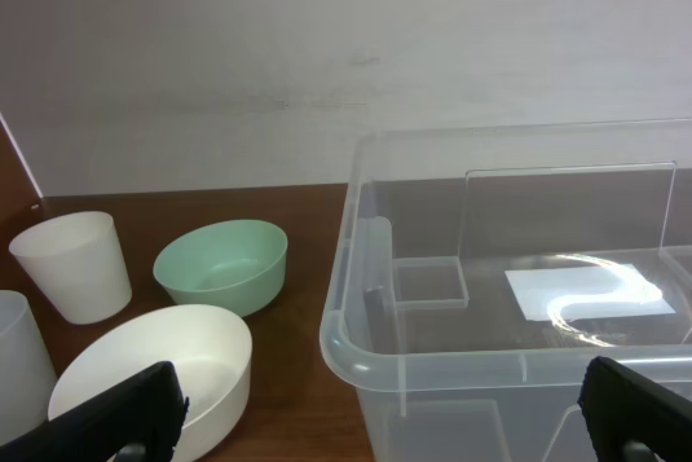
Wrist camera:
remaining end effector advance to the container near [521, 269], in cm?
28.3
how far do the fingers have to go forward to get to the mint green bowl near [220, 267]
[cm]
30.1
Do we move right or left to line up with the container near [521, 269]?
right
Estimate the left/right move needed to align the gripper with the white bowl near [194, 335]. [cm]
14.5 left
